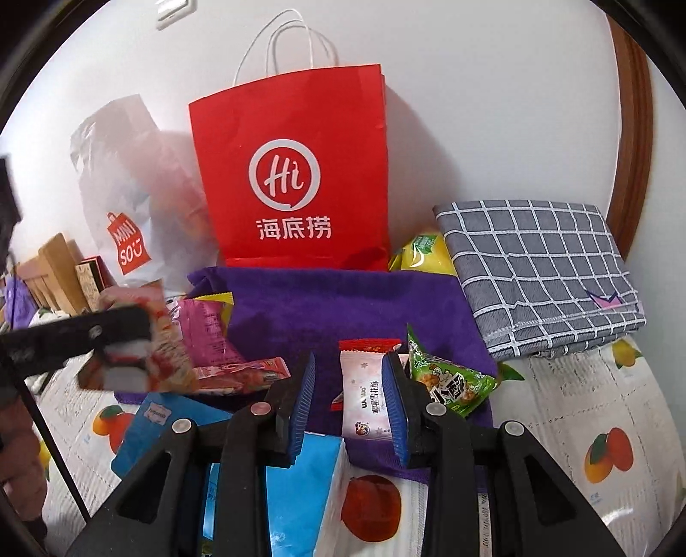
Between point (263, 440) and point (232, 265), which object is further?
point (232, 265)

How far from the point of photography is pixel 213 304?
0.23 m

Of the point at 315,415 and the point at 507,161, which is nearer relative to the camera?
the point at 315,415

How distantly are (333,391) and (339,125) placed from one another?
0.821 feet

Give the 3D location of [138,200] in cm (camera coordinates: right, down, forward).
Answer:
(-27.4, -11.8, 24.8)

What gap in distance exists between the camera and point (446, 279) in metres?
0.29

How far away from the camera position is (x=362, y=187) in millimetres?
263

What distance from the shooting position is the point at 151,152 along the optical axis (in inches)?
9.66

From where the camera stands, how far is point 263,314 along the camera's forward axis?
308mm

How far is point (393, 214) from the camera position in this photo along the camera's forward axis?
381 mm

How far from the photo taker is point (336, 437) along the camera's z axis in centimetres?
13.3

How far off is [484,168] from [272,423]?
1.325 ft

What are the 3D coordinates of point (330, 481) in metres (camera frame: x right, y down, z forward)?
(-0.009, 0.098, 0.110)

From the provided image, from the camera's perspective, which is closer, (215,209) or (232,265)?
(215,209)

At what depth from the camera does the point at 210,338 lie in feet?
0.70

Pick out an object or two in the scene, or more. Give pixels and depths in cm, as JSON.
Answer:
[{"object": "yellow bag", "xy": [424, 253], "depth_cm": 31.8}, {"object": "towel", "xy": [335, 309], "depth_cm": 30.9}, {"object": "green triangular snack", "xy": [450, 381], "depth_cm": 16.5}, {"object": "red packet", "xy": [368, 345], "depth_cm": 22.7}, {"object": "folded grey checked cloth", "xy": [540, 274], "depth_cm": 27.1}, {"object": "chip bag", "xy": [165, 355], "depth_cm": 12.2}]

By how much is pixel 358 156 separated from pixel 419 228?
0.18 meters

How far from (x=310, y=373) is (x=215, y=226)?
288 millimetres
